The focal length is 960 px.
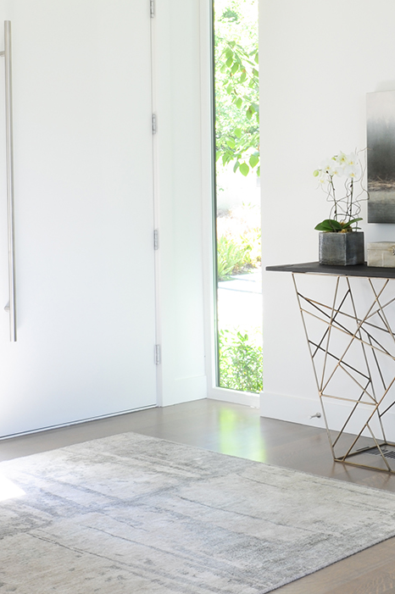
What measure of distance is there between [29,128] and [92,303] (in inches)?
37.6

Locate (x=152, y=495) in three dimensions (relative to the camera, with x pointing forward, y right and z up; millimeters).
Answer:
(3697, -166, -742)

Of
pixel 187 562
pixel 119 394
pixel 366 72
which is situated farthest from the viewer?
pixel 119 394

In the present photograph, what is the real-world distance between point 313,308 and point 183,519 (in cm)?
163

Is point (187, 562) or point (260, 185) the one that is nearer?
point (187, 562)

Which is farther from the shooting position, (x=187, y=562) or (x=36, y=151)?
(x=36, y=151)

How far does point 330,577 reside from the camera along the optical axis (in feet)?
9.40

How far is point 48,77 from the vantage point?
4720mm

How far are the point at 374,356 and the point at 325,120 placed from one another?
1167 mm

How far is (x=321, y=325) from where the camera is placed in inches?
185

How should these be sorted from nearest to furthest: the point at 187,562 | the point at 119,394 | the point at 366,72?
1. the point at 187,562
2. the point at 366,72
3. the point at 119,394

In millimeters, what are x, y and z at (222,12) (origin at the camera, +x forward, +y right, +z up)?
(5273, 138, 1594)

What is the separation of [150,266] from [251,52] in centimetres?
129

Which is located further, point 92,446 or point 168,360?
point 168,360

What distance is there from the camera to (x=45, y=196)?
4.76 m

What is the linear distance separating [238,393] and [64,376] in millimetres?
1001

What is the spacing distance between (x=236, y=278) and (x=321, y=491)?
1886mm

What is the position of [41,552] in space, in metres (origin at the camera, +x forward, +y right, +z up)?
(3.14, -0.48, -0.80)

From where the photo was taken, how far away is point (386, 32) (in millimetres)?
4276

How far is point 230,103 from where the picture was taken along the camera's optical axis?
5280 millimetres

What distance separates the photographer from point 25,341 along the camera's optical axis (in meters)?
4.74

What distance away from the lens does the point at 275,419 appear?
4948 millimetres

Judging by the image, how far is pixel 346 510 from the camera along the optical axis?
11.3 feet
